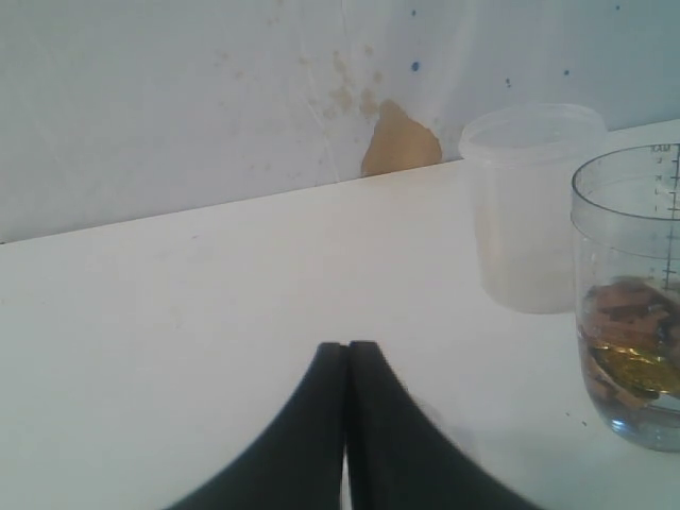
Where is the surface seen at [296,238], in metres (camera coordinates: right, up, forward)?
(-0.047, -0.008, 0.590)

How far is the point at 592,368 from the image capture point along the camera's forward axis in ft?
0.97

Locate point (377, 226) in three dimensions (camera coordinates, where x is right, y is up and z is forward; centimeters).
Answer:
(4.4, 0.5, 58.0)

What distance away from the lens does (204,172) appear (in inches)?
26.91

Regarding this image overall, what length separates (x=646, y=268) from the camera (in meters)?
0.24

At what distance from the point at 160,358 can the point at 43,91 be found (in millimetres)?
379

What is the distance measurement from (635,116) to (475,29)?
0.24m

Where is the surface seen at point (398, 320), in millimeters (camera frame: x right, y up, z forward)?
(50, -73, 432)

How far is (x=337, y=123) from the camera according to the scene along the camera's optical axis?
65.9 centimetres

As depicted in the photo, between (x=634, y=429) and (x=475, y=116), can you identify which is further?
(x=475, y=116)

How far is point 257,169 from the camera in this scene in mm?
685

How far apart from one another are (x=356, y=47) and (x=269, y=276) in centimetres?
28.8

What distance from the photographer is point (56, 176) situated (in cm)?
67.8

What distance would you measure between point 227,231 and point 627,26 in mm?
527

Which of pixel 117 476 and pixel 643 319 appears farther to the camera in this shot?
pixel 117 476

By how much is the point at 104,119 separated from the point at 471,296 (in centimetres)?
48.3

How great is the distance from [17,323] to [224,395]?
282mm

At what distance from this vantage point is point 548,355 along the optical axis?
36.9cm

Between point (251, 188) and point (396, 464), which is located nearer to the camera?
point (396, 464)

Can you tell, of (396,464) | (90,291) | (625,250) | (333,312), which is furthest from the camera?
(90,291)

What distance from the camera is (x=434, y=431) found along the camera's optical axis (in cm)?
8.0

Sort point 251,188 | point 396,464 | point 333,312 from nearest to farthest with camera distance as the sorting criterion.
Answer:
point 396,464, point 333,312, point 251,188

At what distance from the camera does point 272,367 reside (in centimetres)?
40.9
